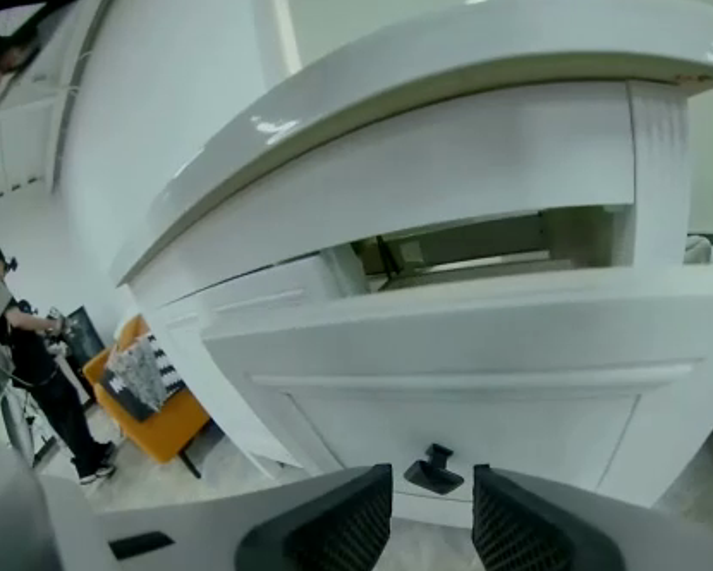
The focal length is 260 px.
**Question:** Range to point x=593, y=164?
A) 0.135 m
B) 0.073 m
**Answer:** A

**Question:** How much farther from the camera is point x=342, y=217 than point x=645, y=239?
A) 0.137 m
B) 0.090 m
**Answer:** A

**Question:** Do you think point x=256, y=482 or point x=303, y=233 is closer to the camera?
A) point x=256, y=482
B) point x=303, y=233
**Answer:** B

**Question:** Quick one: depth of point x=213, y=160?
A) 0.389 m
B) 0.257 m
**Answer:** B

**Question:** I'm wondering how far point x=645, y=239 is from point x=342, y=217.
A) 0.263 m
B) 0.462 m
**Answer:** A

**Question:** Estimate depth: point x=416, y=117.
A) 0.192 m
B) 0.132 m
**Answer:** A

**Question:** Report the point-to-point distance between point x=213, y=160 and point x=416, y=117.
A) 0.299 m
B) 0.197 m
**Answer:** B

